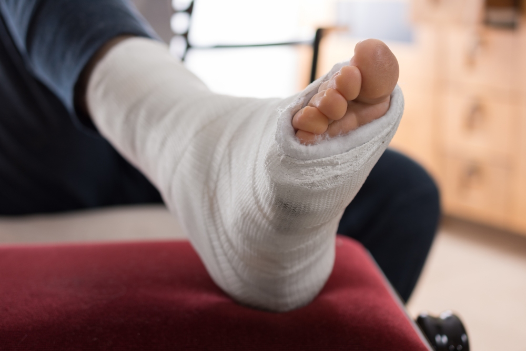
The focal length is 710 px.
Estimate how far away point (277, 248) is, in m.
0.884
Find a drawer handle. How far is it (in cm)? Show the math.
Pixel: (475, 116)
Opposite edges: (470, 131), (479, 100)
Apparent span = √((479 - 470)² + (131 - 100)²) = 32 px
Physical span ≈ 10.8 cm
Distance from the camera = focal length · physical span / apparent span = 710 · 10.8 / 32 = 239.6 cm
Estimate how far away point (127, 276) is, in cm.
100.3
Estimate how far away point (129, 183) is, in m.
1.499
